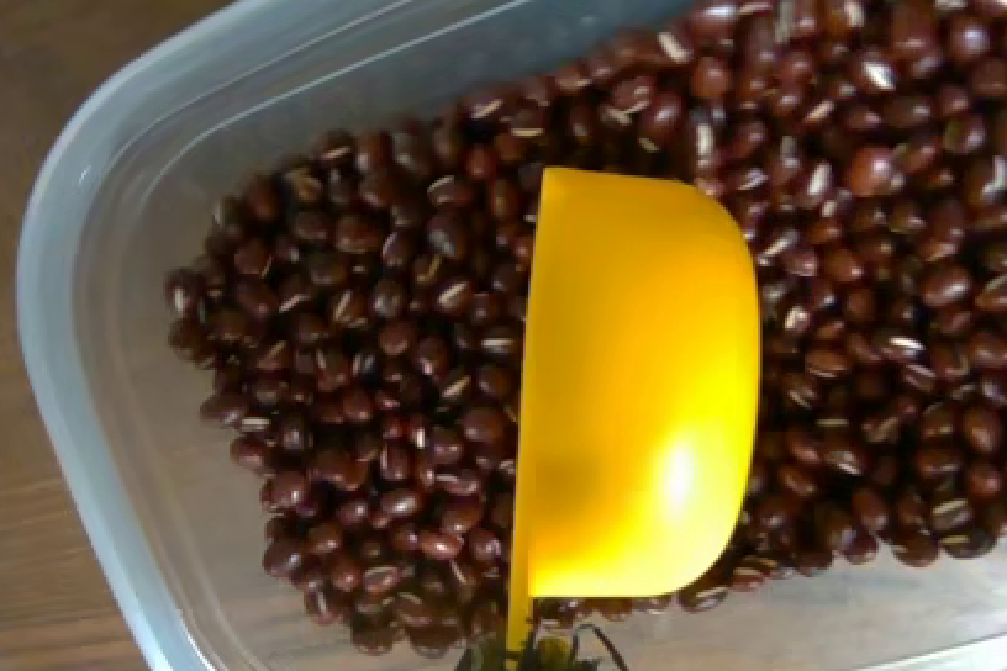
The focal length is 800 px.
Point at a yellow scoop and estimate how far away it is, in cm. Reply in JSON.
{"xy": [642, 329], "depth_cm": 9.6}
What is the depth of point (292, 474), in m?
0.14
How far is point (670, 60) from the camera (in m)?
0.12
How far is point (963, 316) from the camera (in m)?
0.12
